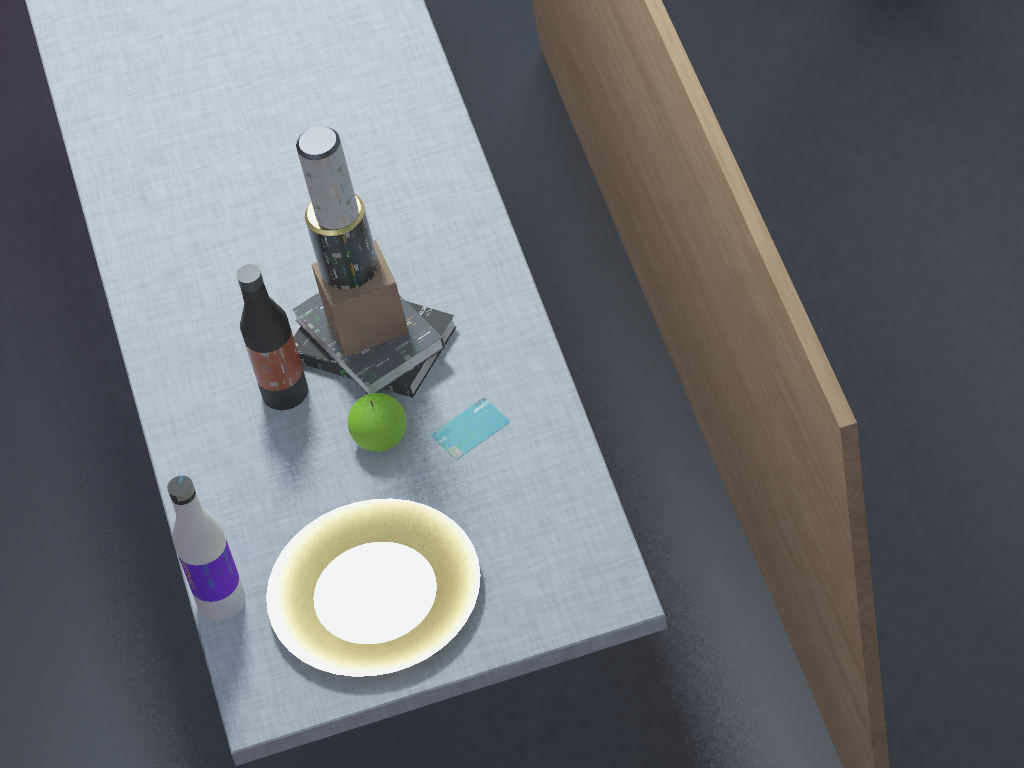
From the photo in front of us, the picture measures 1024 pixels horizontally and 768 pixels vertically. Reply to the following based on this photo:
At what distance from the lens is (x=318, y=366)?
416.7cm

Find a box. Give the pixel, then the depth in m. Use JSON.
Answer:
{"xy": [364, 310], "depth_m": 4.067}

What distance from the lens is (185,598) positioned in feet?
15.92

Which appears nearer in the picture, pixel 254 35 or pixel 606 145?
pixel 254 35

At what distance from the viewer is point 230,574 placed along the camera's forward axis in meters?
3.90

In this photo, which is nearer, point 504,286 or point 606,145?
point 504,286

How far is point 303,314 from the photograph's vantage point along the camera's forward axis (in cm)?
417.2

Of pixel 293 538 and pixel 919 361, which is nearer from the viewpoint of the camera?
pixel 293 538

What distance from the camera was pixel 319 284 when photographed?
4.08m

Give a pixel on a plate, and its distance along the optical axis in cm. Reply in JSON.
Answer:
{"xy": [373, 587], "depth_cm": 394.0}

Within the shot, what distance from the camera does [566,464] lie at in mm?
4021

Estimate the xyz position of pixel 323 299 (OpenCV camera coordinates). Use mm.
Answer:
(-236, -106, 4108)

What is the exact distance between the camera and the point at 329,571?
3.96 m

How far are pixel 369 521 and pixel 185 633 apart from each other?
89.6cm

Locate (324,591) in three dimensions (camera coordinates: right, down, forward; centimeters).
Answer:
(-22.5, 25.0, 394.6)

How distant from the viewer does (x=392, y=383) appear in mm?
4116

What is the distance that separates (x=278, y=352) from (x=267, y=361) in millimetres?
20

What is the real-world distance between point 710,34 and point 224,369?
152.5 centimetres

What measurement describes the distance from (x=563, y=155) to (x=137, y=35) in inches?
36.91
